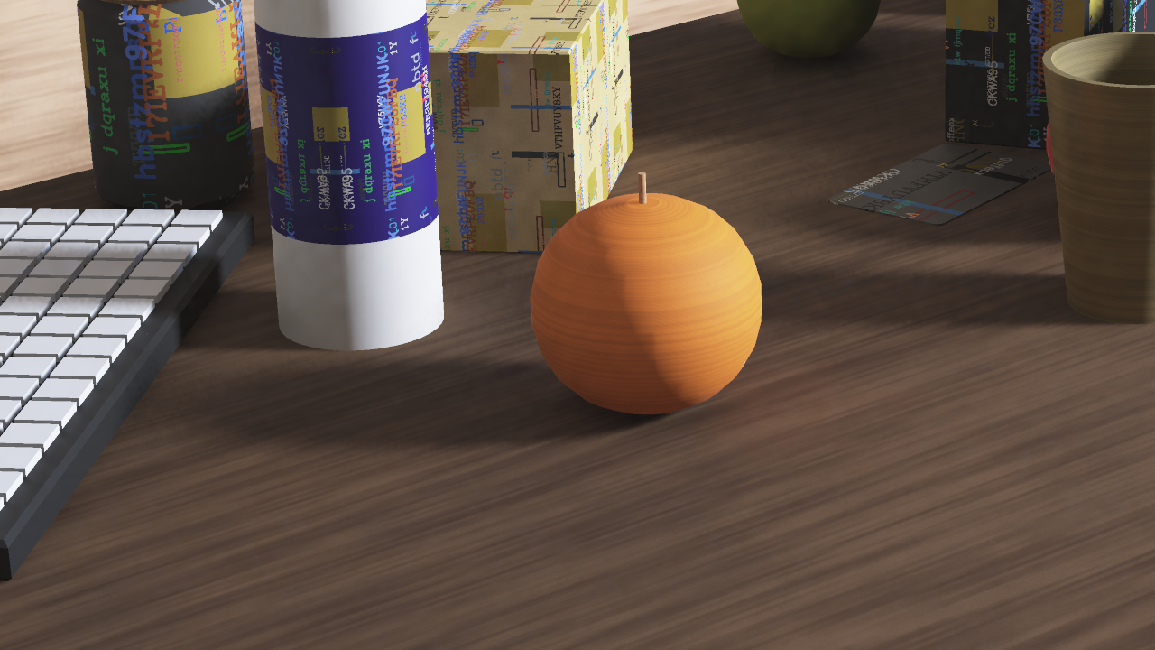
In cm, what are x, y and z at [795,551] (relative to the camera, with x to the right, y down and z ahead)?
(6.6, 6.8, 95.8)

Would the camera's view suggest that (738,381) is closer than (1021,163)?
Yes

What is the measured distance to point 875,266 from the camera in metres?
1.184

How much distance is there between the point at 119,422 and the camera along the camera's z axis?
1063mm

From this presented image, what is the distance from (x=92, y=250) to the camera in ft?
3.890

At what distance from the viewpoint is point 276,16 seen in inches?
42.89

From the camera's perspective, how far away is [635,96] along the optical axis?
54.96 inches

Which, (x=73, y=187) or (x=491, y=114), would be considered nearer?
(x=491, y=114)

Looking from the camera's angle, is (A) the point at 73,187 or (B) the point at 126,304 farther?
(A) the point at 73,187

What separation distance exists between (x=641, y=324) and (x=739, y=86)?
401 millimetres

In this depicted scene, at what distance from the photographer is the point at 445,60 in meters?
1.189

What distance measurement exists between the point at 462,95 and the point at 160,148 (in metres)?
0.136

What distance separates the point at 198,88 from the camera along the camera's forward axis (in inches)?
49.12

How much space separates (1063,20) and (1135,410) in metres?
0.278

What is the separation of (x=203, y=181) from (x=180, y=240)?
74mm

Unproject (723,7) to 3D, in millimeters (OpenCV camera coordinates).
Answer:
(90, -197, 1971)

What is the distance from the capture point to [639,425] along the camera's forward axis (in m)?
1.053
